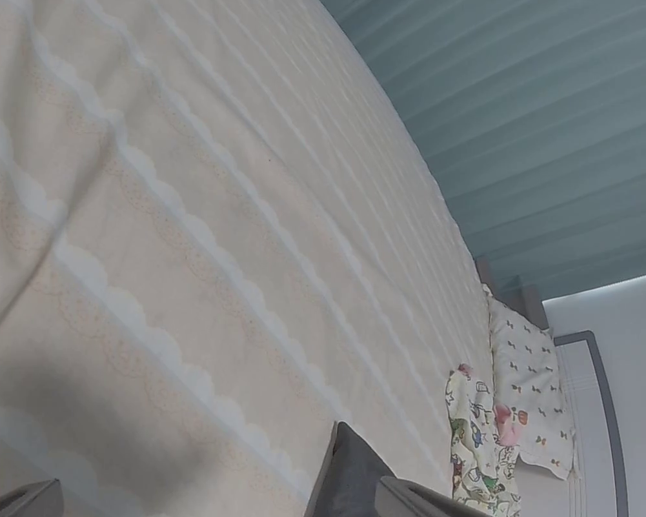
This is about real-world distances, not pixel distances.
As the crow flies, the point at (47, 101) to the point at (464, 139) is 1584 mm.
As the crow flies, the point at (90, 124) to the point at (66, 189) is 51 mm.
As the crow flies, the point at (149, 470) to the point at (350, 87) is 775 mm.
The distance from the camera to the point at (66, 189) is 135 mm.
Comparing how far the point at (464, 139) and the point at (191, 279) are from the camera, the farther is the point at (464, 139).
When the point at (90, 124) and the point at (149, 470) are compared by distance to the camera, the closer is the point at (149, 470).
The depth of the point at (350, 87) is 722 mm.
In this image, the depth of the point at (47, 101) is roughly 140 mm.
